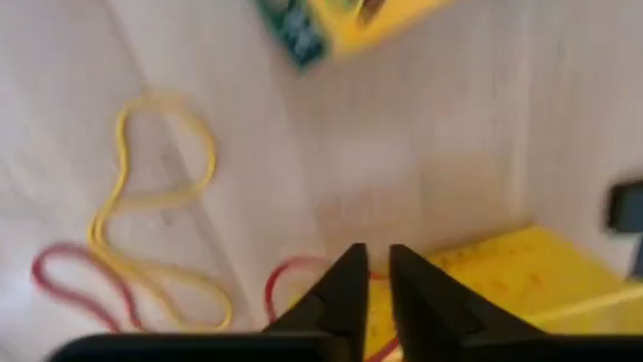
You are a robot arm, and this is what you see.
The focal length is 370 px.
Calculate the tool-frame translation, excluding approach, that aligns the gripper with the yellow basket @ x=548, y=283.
right: 2.5 inches, then down: 0.8 inches

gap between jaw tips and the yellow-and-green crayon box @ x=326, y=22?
2.7 inches

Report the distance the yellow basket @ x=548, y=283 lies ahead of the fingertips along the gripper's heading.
0.8 inches

